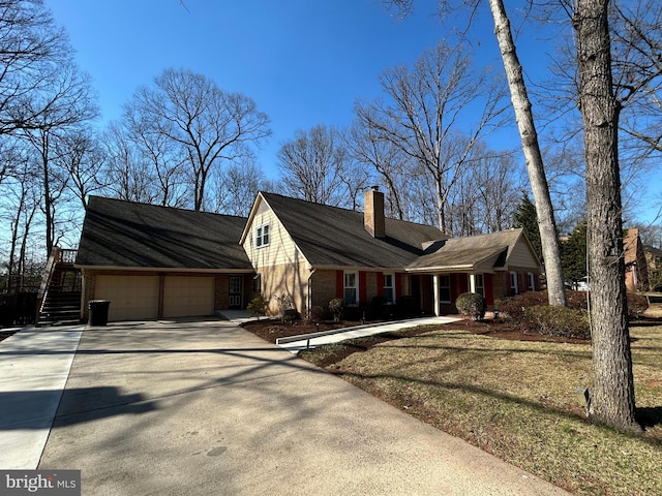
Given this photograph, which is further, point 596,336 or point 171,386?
point 171,386

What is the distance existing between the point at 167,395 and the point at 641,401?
22.9 feet

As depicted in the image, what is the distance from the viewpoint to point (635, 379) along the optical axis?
18.2ft

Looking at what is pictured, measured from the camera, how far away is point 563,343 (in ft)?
27.6

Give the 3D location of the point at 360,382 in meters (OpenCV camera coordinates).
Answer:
(0.52, 2.40, 5.96)

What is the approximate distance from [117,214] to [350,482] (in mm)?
19436

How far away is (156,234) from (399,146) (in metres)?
18.6

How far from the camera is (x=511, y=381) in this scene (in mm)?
5590

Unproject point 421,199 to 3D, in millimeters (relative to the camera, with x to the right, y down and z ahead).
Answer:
(9245, -4913, 34281)

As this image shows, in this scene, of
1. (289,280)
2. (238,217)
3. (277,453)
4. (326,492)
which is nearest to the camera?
(326,492)

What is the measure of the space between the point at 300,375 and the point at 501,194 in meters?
34.2

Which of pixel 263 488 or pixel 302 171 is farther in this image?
pixel 302 171

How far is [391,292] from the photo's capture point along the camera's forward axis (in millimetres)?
16000

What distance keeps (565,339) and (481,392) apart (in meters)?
5.44

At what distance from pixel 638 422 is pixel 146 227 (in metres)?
19.7

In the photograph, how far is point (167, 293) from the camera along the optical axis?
1600 centimetres

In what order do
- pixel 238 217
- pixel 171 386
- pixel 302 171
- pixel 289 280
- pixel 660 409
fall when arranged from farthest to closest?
pixel 302 171
pixel 238 217
pixel 289 280
pixel 171 386
pixel 660 409

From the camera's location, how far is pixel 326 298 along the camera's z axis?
13.8 m

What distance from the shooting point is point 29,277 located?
1070 inches

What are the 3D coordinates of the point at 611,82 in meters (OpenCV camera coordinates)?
(3.52, -2.08, 4.20)

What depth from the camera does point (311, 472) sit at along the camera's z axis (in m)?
3.23

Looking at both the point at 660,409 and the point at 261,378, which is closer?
the point at 660,409

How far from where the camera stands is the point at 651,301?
22.0m
